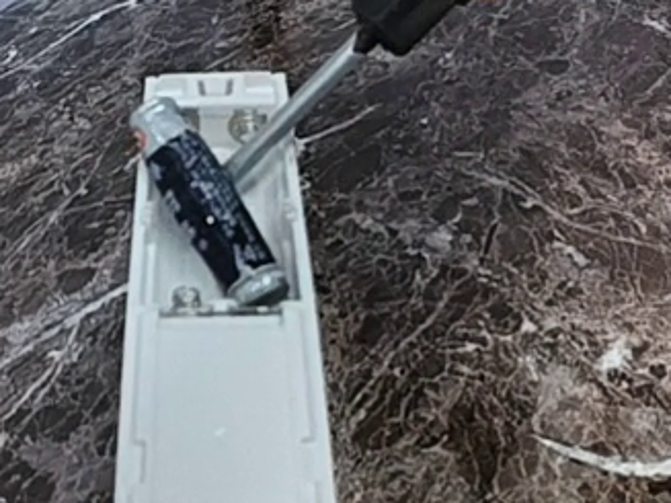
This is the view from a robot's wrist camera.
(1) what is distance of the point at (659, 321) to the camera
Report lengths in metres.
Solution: Looks like 0.219 m.
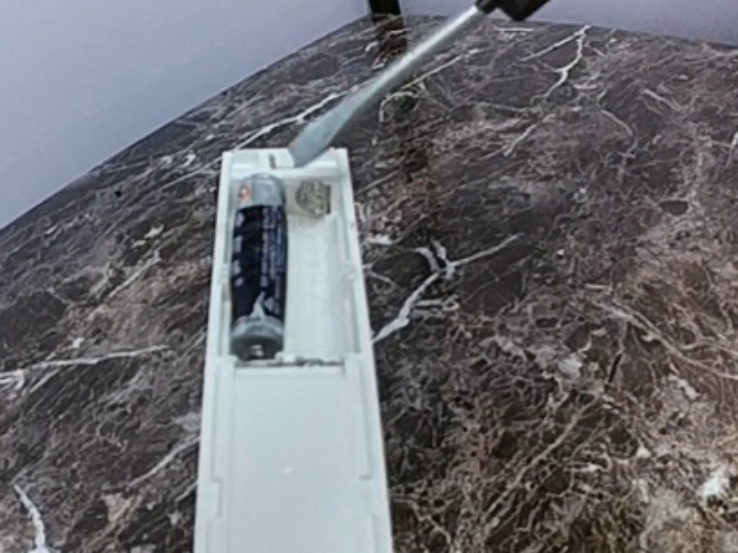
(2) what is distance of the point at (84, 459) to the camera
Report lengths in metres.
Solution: Looks like 0.256 m.
